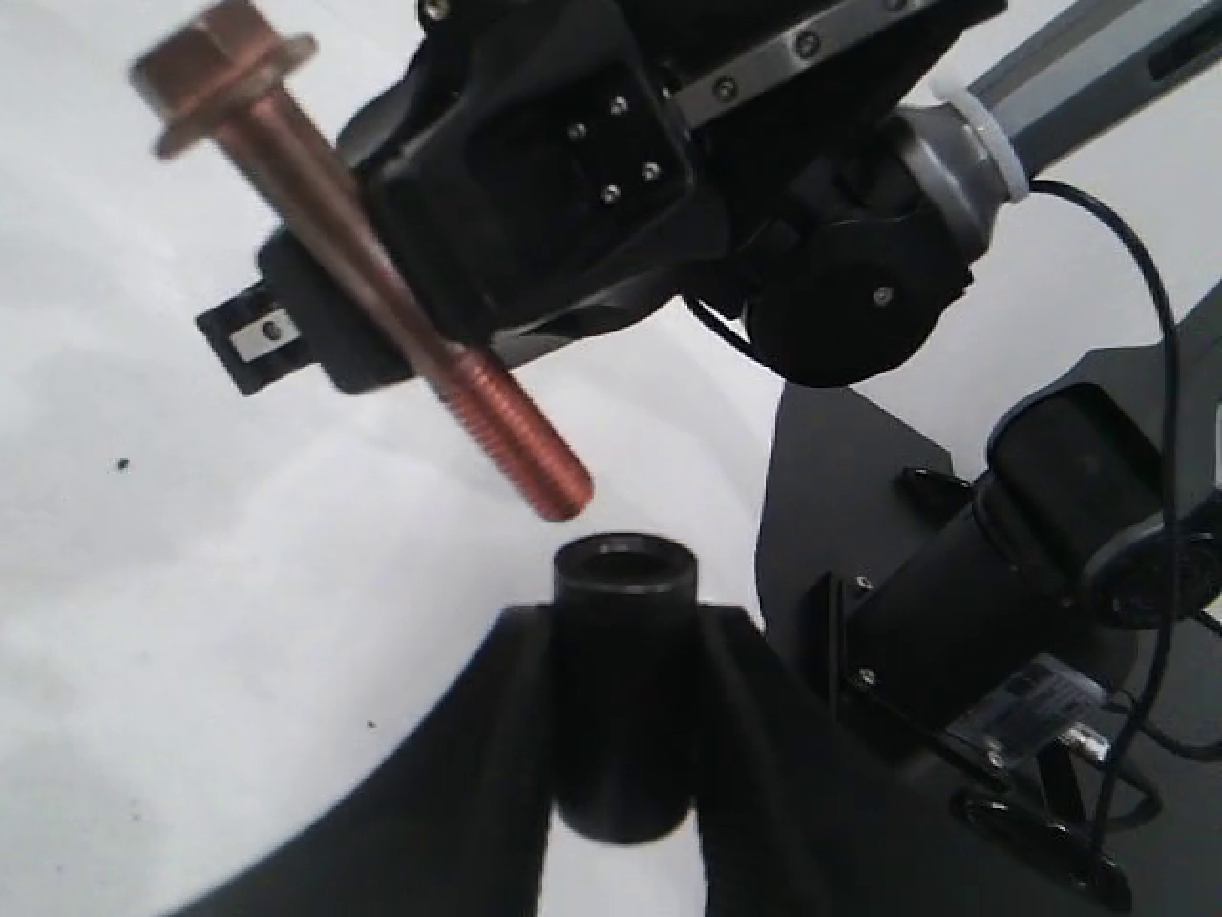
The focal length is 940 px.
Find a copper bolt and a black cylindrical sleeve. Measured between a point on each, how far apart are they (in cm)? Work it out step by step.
Copper bolt: pixel (365, 255), depth ≈ 12.9 cm
Black cylindrical sleeve: pixel (621, 734), depth ≈ 10.6 cm
Gap across the image ≈ 6.7 cm
Depth gap = 12.9 - 10.6 = 2.3 cm
Distance = √(gap across the image² + depth gap²) = √(6.7² + 2.3²) = 7.1 cm
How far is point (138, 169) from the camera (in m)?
0.44
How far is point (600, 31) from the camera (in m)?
0.15
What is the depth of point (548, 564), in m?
0.38
